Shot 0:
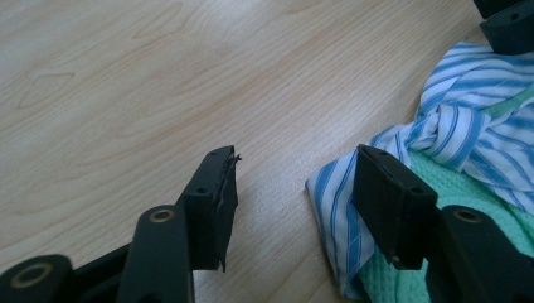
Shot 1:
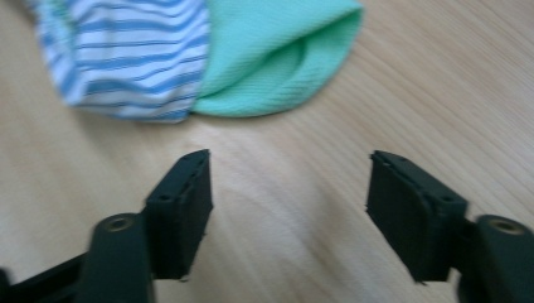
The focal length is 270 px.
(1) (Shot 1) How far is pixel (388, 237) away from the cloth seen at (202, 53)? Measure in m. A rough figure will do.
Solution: 0.11 metres.
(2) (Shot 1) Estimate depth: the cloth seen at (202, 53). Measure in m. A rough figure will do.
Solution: 0.13 metres.
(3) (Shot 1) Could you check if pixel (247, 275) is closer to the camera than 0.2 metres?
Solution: Yes.
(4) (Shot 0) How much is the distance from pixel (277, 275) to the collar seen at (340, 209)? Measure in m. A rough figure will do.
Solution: 0.04 metres.
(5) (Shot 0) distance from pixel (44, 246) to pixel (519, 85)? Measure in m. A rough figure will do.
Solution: 0.22 metres.
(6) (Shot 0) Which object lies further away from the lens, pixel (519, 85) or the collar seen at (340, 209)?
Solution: Pixel (519, 85).
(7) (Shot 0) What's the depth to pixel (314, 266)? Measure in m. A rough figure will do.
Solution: 0.11 metres.
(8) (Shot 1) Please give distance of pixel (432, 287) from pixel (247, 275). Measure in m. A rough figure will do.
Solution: 0.07 metres.
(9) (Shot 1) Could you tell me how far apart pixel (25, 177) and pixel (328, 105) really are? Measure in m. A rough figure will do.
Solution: 0.14 metres.
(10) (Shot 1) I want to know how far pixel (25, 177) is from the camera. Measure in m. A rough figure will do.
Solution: 0.12 metres.
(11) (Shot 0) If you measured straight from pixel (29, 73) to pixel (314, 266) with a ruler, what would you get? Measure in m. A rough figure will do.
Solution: 0.18 metres.
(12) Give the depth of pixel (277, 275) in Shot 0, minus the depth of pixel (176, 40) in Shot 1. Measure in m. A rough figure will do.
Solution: -0.02 metres.
